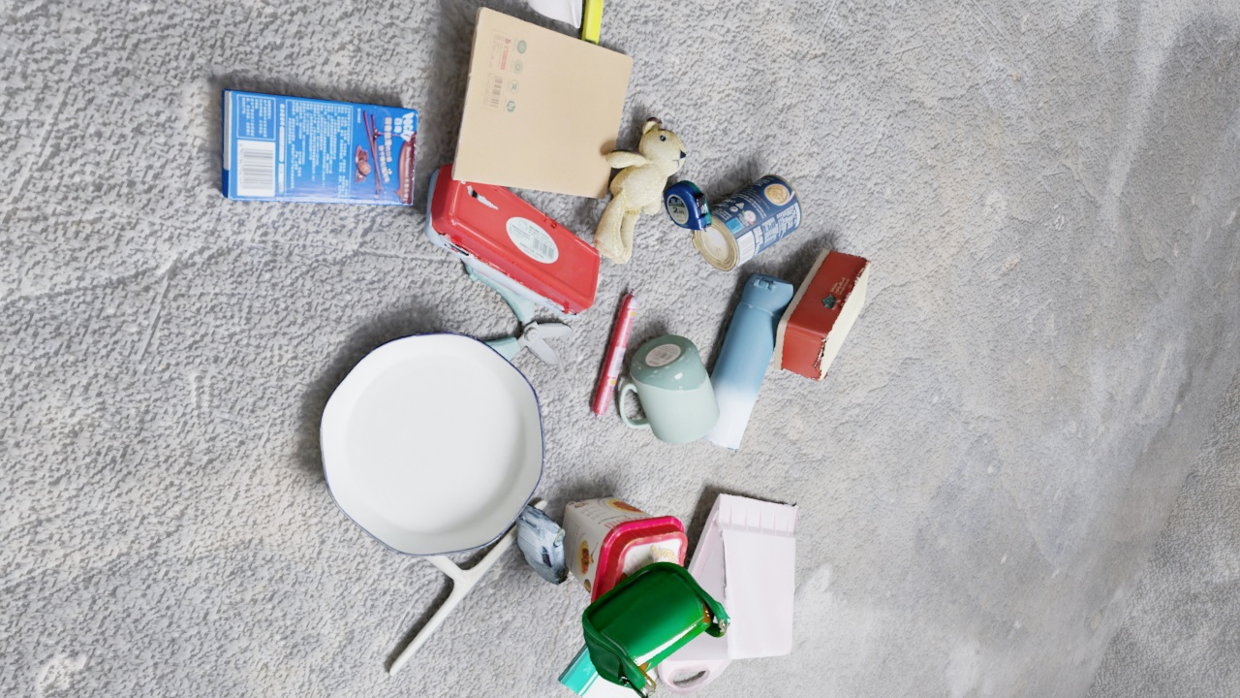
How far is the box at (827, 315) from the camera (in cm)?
111.5
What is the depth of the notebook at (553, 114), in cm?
84.5
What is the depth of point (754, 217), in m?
0.993
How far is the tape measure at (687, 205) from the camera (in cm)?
98.2
